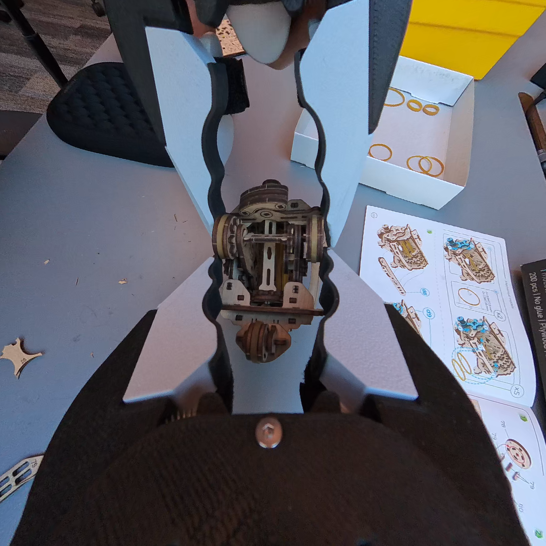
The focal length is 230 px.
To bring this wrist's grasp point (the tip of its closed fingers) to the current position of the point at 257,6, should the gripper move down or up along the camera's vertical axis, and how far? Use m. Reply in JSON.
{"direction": "up", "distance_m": 0.093}

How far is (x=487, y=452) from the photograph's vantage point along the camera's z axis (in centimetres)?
5.0

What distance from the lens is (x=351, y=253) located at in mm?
217

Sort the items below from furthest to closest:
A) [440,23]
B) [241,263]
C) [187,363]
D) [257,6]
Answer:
1. [440,23]
2. [241,263]
3. [257,6]
4. [187,363]

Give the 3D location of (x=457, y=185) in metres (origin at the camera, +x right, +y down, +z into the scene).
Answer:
(0.171, -0.081, 0.211)

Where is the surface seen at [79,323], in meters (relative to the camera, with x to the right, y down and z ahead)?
(-0.152, 0.039, 0.180)

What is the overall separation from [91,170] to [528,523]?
448mm

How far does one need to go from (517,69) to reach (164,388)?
0.602 meters

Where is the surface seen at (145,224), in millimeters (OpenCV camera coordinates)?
(-120, -46, 215)

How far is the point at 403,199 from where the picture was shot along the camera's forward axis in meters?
0.245

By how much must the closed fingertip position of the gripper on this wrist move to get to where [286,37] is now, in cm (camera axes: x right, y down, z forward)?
(0.7, -9.0, -5.2)

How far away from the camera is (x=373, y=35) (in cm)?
7.9

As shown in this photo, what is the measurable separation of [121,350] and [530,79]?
23.28 inches

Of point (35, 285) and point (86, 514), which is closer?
point (86, 514)

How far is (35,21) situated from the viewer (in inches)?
58.63

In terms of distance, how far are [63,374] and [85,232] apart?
120mm

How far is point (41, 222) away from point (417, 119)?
0.432 m

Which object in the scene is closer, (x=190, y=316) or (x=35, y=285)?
(x=190, y=316)

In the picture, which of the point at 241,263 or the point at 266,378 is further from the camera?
the point at 266,378

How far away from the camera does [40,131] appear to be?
0.248 metres

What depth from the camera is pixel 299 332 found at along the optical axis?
0.188 m

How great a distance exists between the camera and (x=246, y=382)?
0.172 metres

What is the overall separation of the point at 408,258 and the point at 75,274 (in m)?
0.298

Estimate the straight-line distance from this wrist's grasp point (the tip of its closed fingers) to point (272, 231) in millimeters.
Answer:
15

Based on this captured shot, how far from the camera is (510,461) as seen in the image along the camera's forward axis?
157 mm

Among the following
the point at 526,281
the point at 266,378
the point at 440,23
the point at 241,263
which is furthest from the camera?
the point at 440,23

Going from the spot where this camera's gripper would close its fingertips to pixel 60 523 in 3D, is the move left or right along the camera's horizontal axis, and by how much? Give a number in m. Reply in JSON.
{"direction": "left", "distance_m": 0.034}
